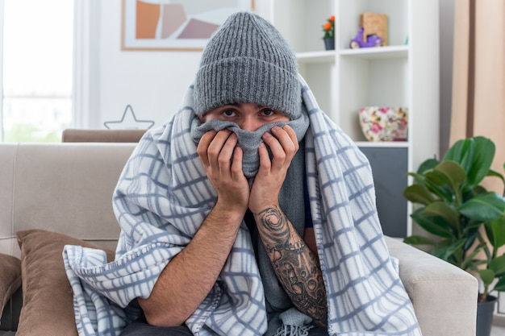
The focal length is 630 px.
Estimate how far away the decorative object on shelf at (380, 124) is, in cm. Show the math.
Edges: (359, 124), (407, 124)
Actual size ≈ 21.9 cm
Size in the image = 407 - 359 = 48 px
Distance from the camera = focal length · actual size / size in the image = 630 · 21.9 / 48 = 287.4 cm
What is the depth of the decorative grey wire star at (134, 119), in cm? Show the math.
Edges: (103, 122), (155, 122)
Actual size ≈ 29.9 cm
Size in the image = 155 - 103 = 52 px
Distance from the camera = focal length · actual size / size in the image = 630 · 29.9 / 52 = 362.2 cm
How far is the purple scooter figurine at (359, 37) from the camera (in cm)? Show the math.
Edges: (350, 42), (382, 41)
Actual size ≈ 15.1 cm
Size in the image = √((382 - 350)² + (42 - 41)²) = 32 px
Distance from the camera = focal length · actual size / size in the image = 630 · 15.1 / 32 = 297.3 cm
